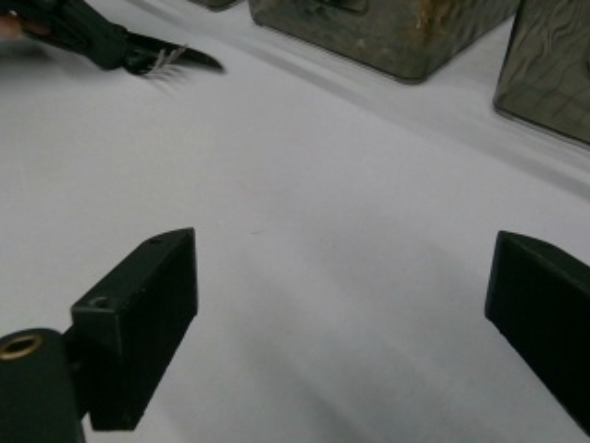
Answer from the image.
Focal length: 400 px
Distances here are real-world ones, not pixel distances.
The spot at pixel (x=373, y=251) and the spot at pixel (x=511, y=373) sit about 0.062 m from each other.
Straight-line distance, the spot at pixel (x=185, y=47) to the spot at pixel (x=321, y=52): 0.094 m.
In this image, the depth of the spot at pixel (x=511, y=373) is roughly 0.122 m.
